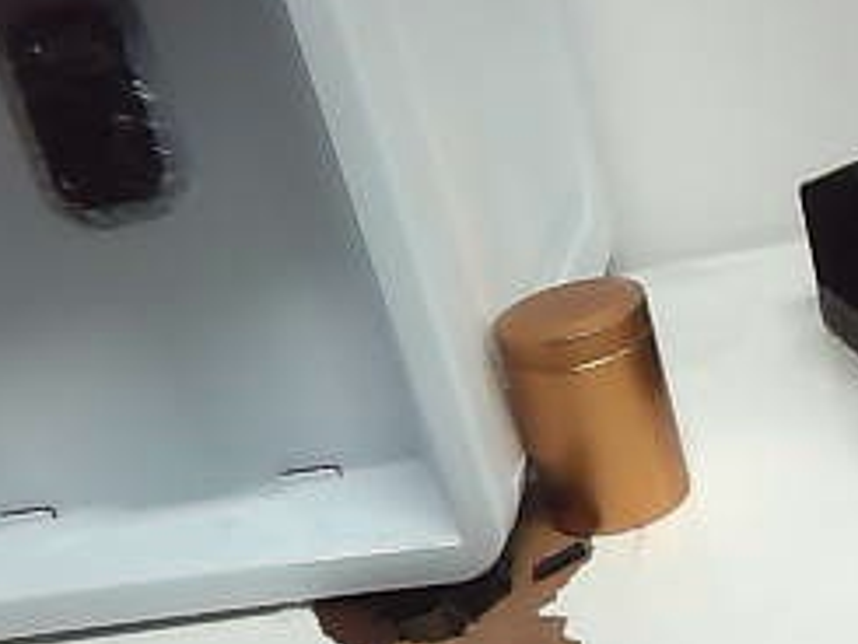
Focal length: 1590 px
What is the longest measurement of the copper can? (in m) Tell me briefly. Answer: Roughly 0.075 m.
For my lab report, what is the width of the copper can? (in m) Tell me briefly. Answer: 0.046 m, roughly.
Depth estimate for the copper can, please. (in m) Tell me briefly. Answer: About 0.452 m from the camera.
